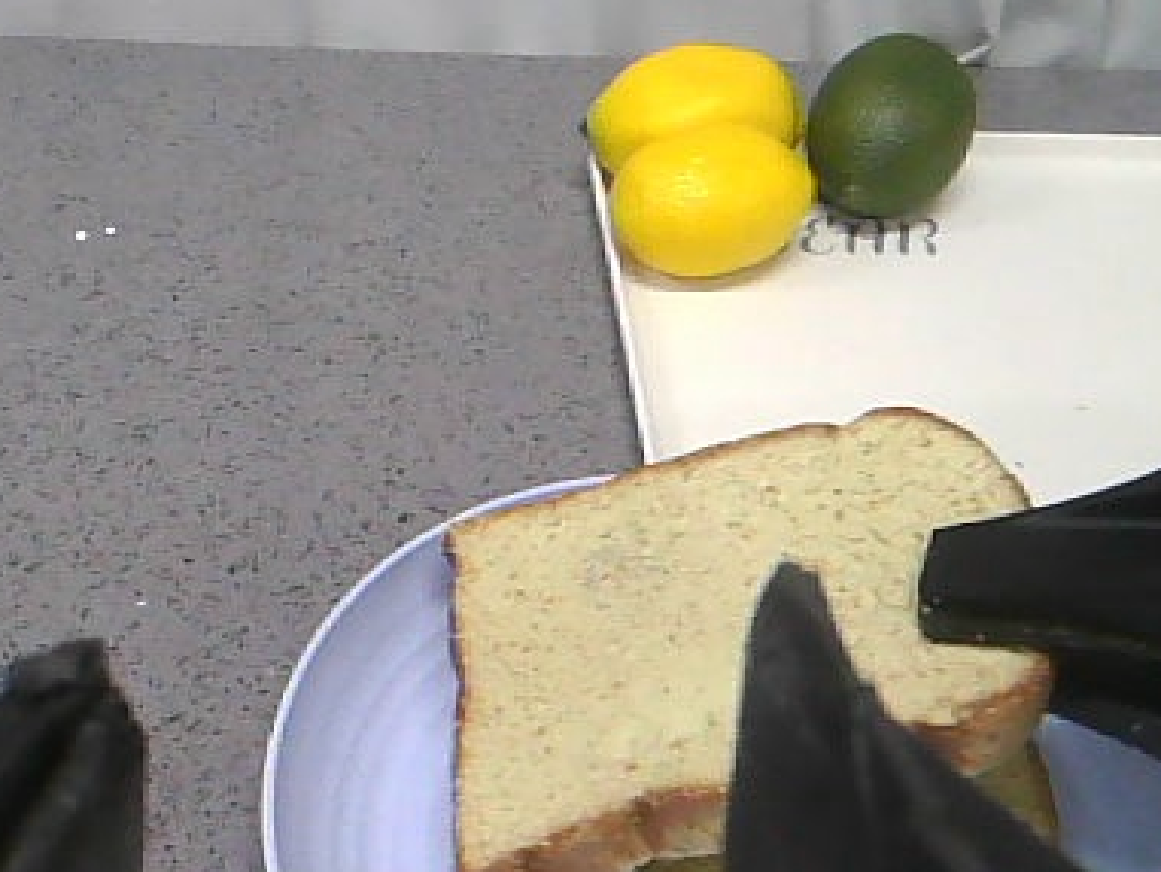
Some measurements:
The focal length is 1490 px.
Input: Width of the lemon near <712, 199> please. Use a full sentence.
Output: The width of the lemon near <712, 199> is 77 mm.
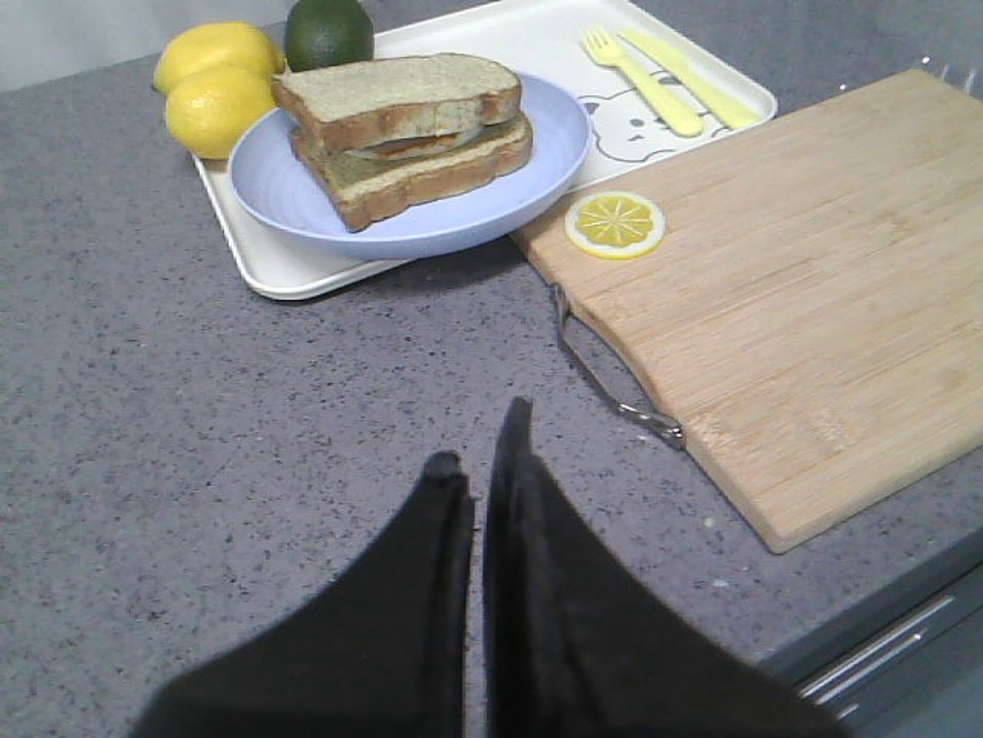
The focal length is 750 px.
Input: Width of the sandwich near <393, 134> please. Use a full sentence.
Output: The width of the sandwich near <393, 134> is 145 mm.
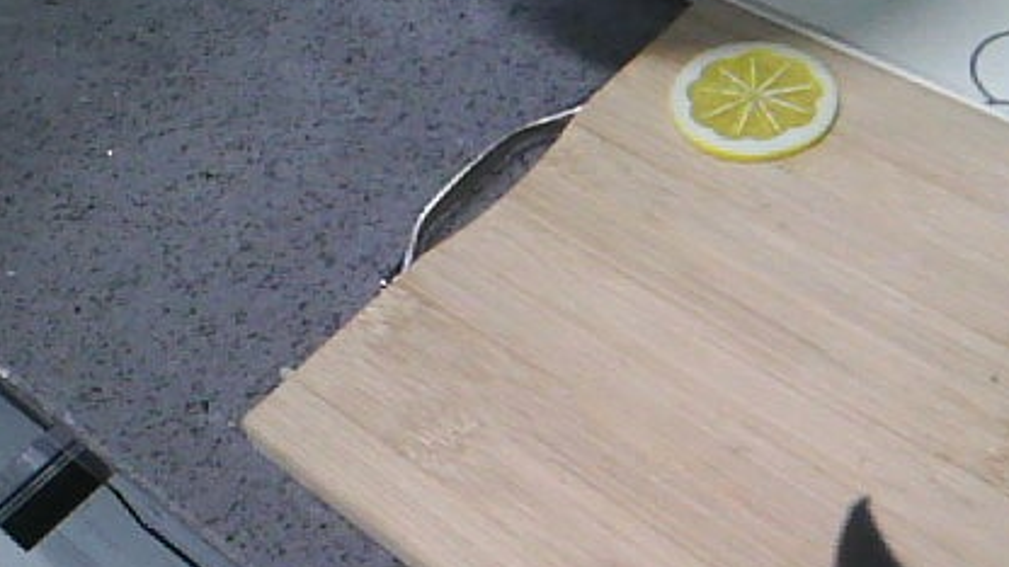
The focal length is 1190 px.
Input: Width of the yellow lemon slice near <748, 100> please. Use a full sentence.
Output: The width of the yellow lemon slice near <748, 100> is 58 mm.
